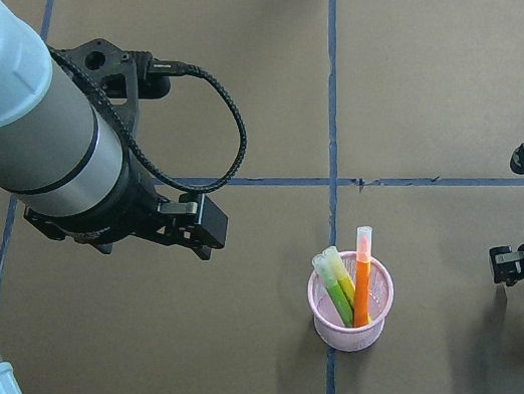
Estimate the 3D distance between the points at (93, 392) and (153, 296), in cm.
12.9
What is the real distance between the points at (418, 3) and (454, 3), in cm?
5.2
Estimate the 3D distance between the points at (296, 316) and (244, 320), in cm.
6.2
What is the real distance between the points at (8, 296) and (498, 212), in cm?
60.6
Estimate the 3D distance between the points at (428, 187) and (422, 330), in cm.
19.0
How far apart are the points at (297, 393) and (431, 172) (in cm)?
32.8
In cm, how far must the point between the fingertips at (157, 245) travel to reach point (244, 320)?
22.0
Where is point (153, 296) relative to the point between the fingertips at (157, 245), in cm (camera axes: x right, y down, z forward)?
-6.2, 5.4, 20.9
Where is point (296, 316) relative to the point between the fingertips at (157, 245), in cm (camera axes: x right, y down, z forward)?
11.1, 7.7, 19.6
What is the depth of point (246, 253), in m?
0.859
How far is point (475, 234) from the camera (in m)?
0.872
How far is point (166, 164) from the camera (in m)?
0.902
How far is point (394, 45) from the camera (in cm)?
97.7
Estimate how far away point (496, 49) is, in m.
0.971
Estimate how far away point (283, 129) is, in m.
0.927
